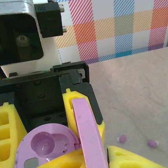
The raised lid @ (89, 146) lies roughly 1.2 in from the fingertips.
